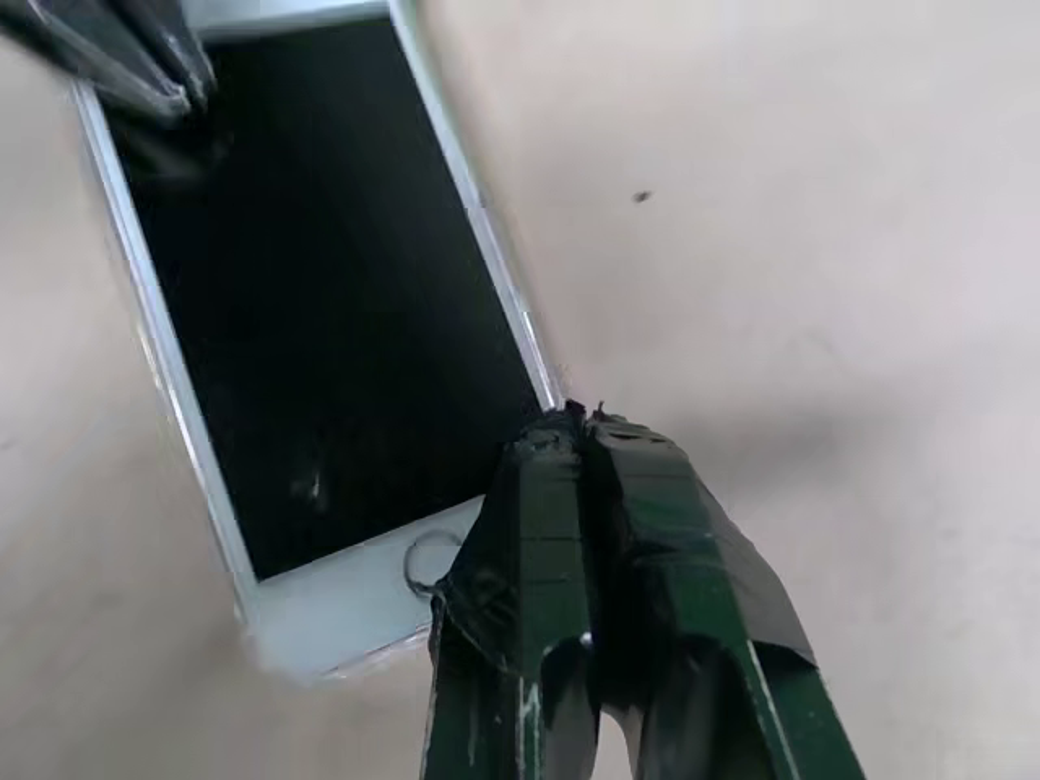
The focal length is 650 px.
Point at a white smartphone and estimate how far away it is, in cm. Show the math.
Pixel: (351, 366)
Edge pixels: (158, 373), (501, 252)
Size in pixels = √((501 − 158)² + (373 − 252)²) = 364 px
True size ≈ 5.6 cm
Depth = focal length × true size / size in pixels = 650 × 5.6 / 364 = 10.0 cm
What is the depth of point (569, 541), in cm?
6.4
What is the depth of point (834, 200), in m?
0.115
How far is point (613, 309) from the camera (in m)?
0.108
